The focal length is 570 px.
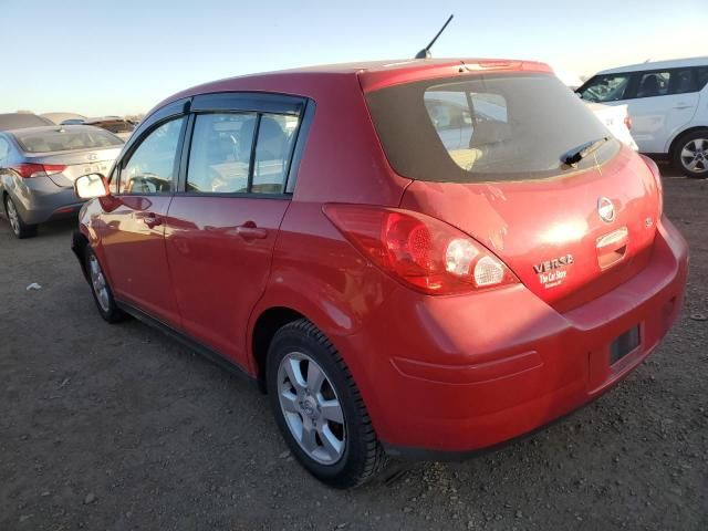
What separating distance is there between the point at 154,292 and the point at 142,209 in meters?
0.50

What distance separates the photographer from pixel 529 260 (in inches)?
74.2

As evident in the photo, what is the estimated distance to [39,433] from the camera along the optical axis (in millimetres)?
3031

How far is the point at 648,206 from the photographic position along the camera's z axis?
241 centimetres

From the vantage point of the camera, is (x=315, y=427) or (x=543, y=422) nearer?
(x=543, y=422)

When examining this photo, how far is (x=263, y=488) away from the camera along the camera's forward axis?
2.42 metres

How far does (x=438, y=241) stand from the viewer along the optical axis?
1805mm

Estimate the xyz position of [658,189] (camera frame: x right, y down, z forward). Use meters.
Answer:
(1.36, -0.34, 2.56)

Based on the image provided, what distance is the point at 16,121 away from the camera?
50.4 feet

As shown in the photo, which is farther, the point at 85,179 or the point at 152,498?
the point at 85,179

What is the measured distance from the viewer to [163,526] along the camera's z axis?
7.43 feet

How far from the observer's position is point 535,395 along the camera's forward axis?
1860 mm

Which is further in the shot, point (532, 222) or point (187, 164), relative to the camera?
point (187, 164)

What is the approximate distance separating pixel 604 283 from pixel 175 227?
2.06 m

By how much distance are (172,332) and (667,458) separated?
262cm

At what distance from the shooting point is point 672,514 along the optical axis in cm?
202

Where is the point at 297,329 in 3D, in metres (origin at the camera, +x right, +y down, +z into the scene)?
(-0.22, 0.25, 2.23)

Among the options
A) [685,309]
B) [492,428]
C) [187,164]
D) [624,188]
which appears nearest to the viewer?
[492,428]

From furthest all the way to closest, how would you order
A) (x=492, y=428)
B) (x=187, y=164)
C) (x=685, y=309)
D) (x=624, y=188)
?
(x=685, y=309) → (x=187, y=164) → (x=624, y=188) → (x=492, y=428)

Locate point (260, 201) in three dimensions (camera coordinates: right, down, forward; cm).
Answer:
(-39, -27, 240)

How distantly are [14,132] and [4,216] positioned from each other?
129 cm

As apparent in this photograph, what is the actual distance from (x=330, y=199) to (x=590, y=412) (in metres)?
1.63

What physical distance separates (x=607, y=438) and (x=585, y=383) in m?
0.66
